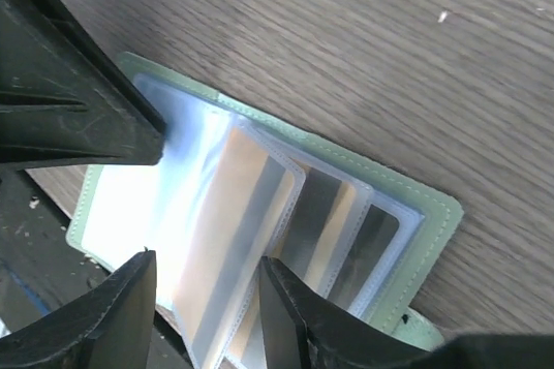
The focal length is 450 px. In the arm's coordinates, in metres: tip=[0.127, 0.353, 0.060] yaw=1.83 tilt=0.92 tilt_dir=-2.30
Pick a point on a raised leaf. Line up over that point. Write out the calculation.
Raised leaf: pixel (232, 224)
Spot straight below the gripper: (228, 256)
Gap right in the picture ≈ 0.000 m
Gap up in the picture ≈ 0.011 m
Picture right, in the arm's axes = (cos(yaw), sin(yaw)) = (cos(1.83), sin(1.83)) = (-0.256, 0.967)
Picture up, in the arm's axes = (-sin(yaw), cos(yaw)) = (-0.967, -0.256)
Move = gap right · picture right + gap up · picture up = 0.000 · (-0.256, 0.967) + 0.011 · (-0.967, -0.256) = (-0.011, -0.003) m
Goal = tip + move = (0.127, 0.353) + (-0.011, -0.003) = (0.116, 0.350) m
Length of the move = √((-0.011)² + (-0.003)²) = 0.011 m
Lined up to begin with (within 0.02 m)? 0.011 < 0.02, so yes
